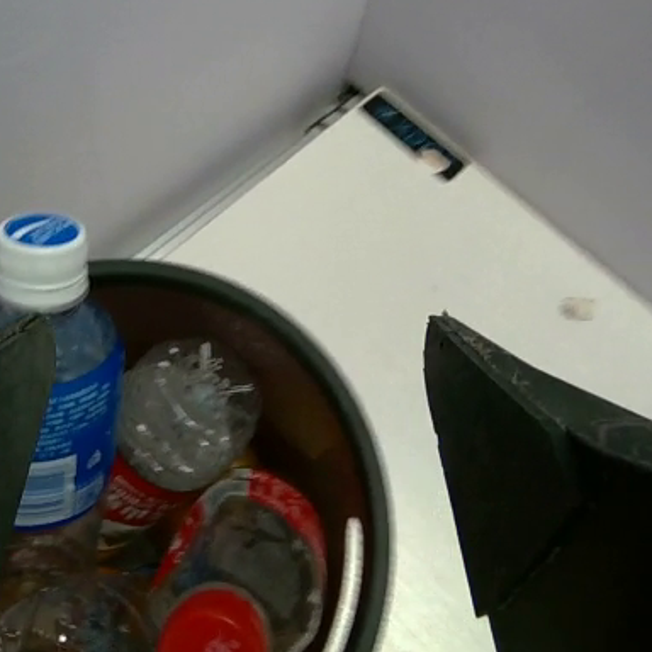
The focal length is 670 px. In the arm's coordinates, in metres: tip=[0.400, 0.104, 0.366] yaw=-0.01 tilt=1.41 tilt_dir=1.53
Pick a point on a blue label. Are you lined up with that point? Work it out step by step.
Blue label: at (75, 450)
Spot straight below the gripper: (186, 474)
Gap right in the image ~ -0.042 m
Gap up in the image ~ -0.003 m
Image right, in the arm's axes = (cos(yaw), sin(yaw)) = (cos(-0.01), sin(-0.01)) = (1.000, -0.010)
Image up, in the arm's axes = (-sin(yaw), cos(yaw)) = (0.010, 1.000)
Move = gap right * image right + gap up * image up = -0.042 * (1.000, -0.010) + (-0.003) * (0.010, 1.000) = (-0.042, -0.003) m
Goal = tip + move = (0.400, 0.104) + (-0.042, -0.003) = (0.358, 0.101) m
Distance to move = sqrt((-0.042)**2 + (-0.003)**2) = 0.042 m
Lined up (within 0.02 m)? 0.042 >= 0.02, so no
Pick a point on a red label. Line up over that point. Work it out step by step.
Red label: at (134, 503)
Spot straight below the gripper: (186, 474)
Gap right in the image ~ -0.021 m
Gap up in the image ~ -0.009 m
Image right, in the arm's axes = (cos(yaw), sin(yaw)) = (cos(-0.01), sin(-0.01)) = (1.000, -0.010)
Image up, in the arm's axes = (-sin(yaw), cos(yaw)) = (0.010, 1.000)
Move = gap right * image right + gap up * image up = -0.021 * (1.000, -0.010) + (-0.009) * (0.010, 1.000) = (-0.021, -0.009) m
Goal = tip + move = (0.400, 0.104) + (-0.021, -0.009) = (0.379, 0.095) m
Distance to move = sqrt((-0.021)**2 + (-0.009)**2) = 0.023 m
Lined up before moving (within 0.02 m)? 0.023 >= 0.02, so no
